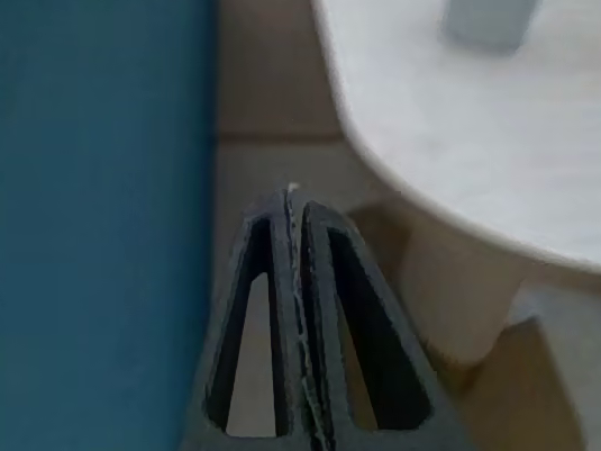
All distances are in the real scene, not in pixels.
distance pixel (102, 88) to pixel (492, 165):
26.5 inches
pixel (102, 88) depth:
38.3 inches
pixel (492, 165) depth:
17.3 inches
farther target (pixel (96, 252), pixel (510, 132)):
pixel (96, 252)
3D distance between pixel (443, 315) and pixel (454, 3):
25.7 inches
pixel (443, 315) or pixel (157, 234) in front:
pixel (157, 234)
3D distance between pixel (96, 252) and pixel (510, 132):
17.1 inches
